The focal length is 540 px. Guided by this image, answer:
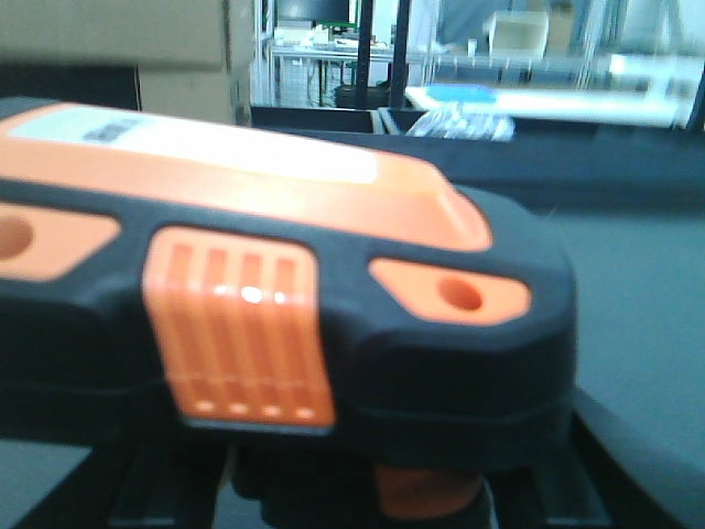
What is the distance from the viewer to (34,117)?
8.5cm

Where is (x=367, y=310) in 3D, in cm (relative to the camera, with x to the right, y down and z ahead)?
(0.2, 0.7, 6.1)

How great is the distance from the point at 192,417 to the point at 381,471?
36 millimetres

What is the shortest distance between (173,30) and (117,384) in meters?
0.70

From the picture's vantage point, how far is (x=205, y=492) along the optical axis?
3.25 inches

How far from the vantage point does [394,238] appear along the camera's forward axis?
0.228ft

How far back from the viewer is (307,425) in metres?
0.07

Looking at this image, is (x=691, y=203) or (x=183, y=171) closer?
(x=183, y=171)

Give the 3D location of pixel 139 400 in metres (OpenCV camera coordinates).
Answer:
(-0.024, 0.018, 0.063)

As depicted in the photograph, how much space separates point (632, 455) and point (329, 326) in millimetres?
45

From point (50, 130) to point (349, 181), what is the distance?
0.146 feet

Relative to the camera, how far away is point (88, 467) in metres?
0.08

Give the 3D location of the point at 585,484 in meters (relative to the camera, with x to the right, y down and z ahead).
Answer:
(0.033, 0.034, 0.078)

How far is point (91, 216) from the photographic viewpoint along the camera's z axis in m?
0.06

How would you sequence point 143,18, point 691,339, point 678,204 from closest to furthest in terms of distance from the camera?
point 691,339 < point 143,18 < point 678,204

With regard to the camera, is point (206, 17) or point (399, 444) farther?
point (206, 17)

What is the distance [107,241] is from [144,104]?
720 mm

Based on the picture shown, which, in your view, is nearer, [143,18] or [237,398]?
[237,398]

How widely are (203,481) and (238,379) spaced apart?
2.9 centimetres

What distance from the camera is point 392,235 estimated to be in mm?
70

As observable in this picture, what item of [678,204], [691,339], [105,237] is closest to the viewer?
[105,237]

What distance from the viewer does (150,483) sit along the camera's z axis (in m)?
0.08

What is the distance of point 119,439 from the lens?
6.5 cm
